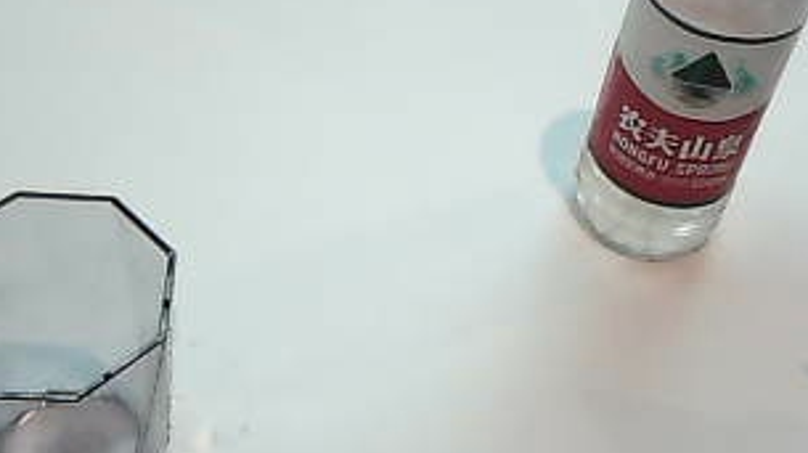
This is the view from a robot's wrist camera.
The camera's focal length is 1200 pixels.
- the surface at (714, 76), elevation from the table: 11.1 cm
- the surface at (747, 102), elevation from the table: 9.6 cm
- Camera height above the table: 39.9 cm
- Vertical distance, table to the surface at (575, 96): 0.0 cm
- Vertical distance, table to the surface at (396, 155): 0.0 cm
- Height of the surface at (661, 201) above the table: 3.8 cm
